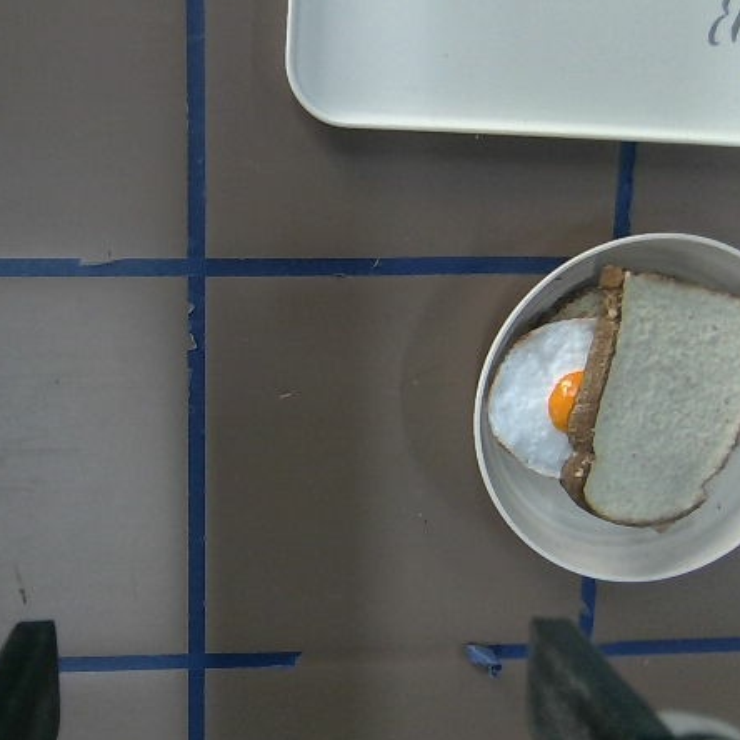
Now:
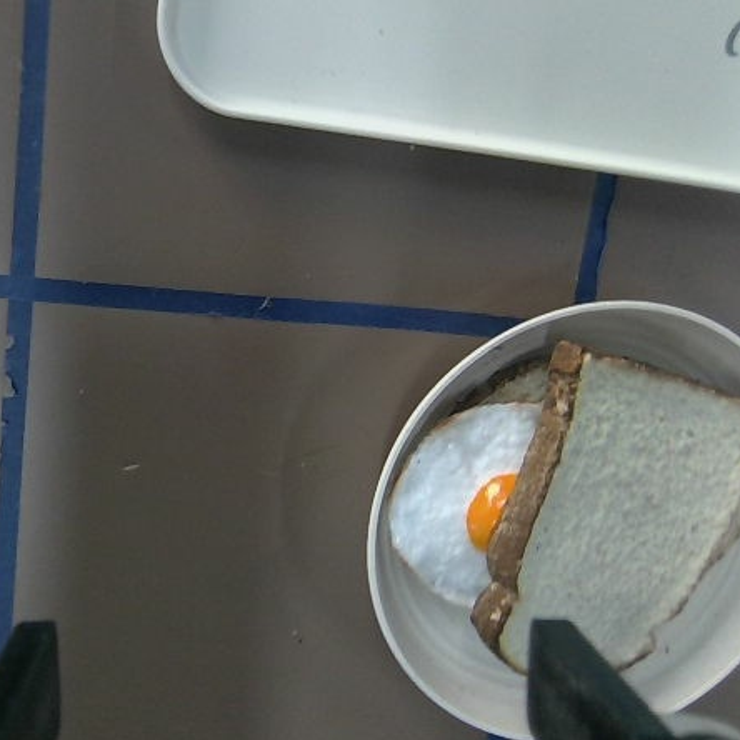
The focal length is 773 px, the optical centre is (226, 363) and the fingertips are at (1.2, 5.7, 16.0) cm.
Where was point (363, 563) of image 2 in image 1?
[473, 453]
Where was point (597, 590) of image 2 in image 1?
[655, 452]
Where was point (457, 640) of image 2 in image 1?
[549, 510]
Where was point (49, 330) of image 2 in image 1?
[217, 297]
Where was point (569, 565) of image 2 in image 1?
[631, 432]
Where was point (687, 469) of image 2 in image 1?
[715, 355]
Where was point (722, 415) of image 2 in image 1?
[737, 312]
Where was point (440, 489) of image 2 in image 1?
[525, 387]
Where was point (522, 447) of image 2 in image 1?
[585, 350]
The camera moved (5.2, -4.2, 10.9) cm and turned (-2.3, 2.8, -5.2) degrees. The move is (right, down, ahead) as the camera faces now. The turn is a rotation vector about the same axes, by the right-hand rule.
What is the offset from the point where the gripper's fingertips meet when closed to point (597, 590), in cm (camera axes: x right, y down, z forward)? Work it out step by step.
Same point in image 1: (655, 452)
Lens distortion: small
Without the rotation = (655, 452) rotated by (2.3, -2.8, 5.2) degrees = (597, 455)
Parallax in y = 455 - 590 = -135 px
Pixels from centre = 455 - 363 = 92 px
Depth = (focal length * move down - pixels from centre * move ahead) / parallax = (773 * (-4.2) - 92 * 10.9) / (-135) = (-3246.6 - 1002.8) / (-135) = -4249.4 / (-135) = 31.5 cm
Right of the camera = (x - centre x) * depth / focal length = (597 - 226) * 31.5 / 773 = 15.1 cm
Down from the camera = (y - centre y) * depth / focal length = (590 - 363) * 31.5 / 773 = 9.3 cm
From the fingertips = (right, down, depth) - fingertips = (15.1, 9.3, 31.5) - (1.2, 5.7, 16.0) = (13.9, 3.6, 15.5) cm
Would closing now pinch that exact spot? no
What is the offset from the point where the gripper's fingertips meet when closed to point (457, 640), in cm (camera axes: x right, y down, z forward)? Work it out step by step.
Same point in image 1: (549, 510)
Lens distortion: small
Without the rotation = (549, 510) rotated by (2.3, -2.8, 5.2) degrees = (491, 502)
Parallax in y = 502 - 640 = -138 px
Pixels from centre = 502 - 363 = 139 px
Depth = (focal length * move down - pixels from centre * move ahead) / parallax = (773 * (-4.2) - 139 * 10.9) / (-138) = (-3246.6 - 1515.1) / (-138) = -4761.7 / (-138) = 34.5 cm
Right of the camera = (x - centre x) * depth / focal length = (457 - 226) * 34.5 / 773 = 10.3 cm
Down from the camera = (y - centre y) * depth / focal length = (640 - 363) * 34.5 / 773 = 12.4 cm
From the fingertips = (right, down, depth) - fingertips = (10.3, 12.4, 34.5) - (1.2, 5.7, 16.0) = (9.1, 6.7, 18.5) cm
Would closing now pinch that exact spot? no
